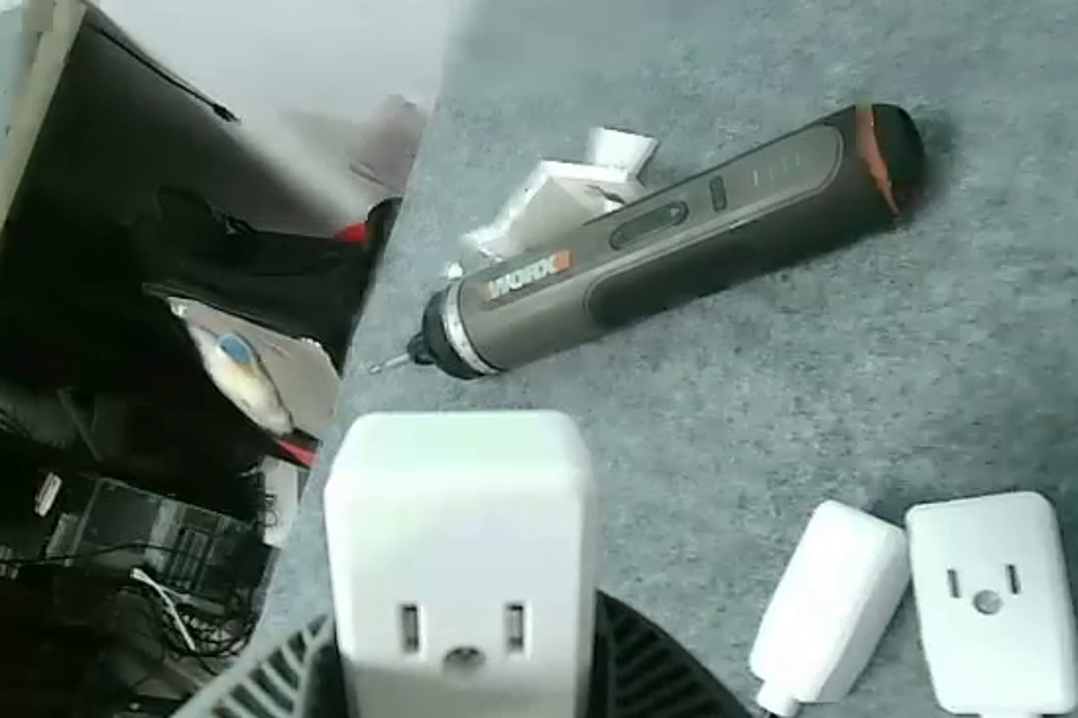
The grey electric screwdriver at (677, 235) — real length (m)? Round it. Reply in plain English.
Judging from the image, the grey electric screwdriver at (677, 235) is about 0.18 metres long.
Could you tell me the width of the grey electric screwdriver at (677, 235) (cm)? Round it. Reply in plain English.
To grasp the grey electric screwdriver at (677, 235), the gripper must open about 4 centimetres.
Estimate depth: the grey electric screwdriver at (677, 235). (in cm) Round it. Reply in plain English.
The depth of the grey electric screwdriver at (677, 235) is 27 centimetres.
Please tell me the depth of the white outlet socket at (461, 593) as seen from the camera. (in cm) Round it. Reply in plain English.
The depth of the white outlet socket at (461, 593) is 10 centimetres.
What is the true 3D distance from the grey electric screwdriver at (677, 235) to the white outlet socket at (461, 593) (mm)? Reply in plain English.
Straight-line distance, the grey electric screwdriver at (677, 235) to the white outlet socket at (461, 593): 200 millimetres.
